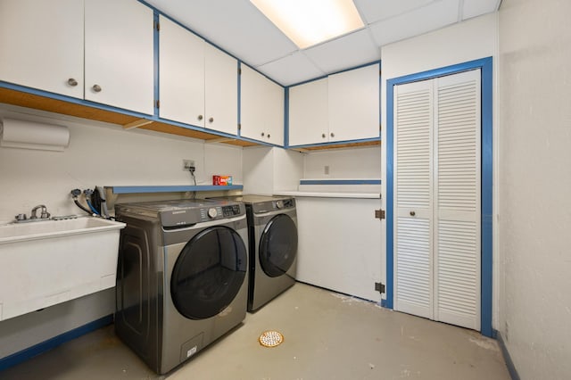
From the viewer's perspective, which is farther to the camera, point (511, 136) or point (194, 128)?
point (194, 128)

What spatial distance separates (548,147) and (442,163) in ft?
2.99

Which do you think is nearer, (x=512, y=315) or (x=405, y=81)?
(x=512, y=315)

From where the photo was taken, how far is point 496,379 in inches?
52.5

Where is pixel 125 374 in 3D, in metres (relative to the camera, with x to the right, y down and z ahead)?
(-0.93, 1.07, 1.36)

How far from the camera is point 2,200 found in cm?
136

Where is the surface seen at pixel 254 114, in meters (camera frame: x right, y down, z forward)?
(-0.32, -0.79, 2.44)

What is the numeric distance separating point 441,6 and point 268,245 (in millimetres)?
2232

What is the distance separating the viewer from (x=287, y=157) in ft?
9.58

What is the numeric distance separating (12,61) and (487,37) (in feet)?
9.38

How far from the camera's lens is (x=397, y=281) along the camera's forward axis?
2057 millimetres

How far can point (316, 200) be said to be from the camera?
8.24ft

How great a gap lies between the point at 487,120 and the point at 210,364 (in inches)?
99.8

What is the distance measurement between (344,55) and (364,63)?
0.88 ft

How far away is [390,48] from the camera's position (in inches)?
81.4

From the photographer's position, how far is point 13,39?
3.53 ft

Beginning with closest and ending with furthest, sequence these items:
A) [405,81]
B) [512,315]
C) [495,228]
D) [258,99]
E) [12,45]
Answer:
[12,45]
[512,315]
[495,228]
[405,81]
[258,99]

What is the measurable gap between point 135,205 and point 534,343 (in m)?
2.33

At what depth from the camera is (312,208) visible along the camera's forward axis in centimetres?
253

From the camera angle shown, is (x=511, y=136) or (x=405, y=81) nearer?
(x=511, y=136)

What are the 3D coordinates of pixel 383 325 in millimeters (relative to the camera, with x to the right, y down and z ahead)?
(783, 1083, 1865)

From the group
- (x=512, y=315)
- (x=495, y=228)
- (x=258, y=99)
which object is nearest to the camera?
(x=512, y=315)

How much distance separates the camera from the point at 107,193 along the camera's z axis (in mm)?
1747
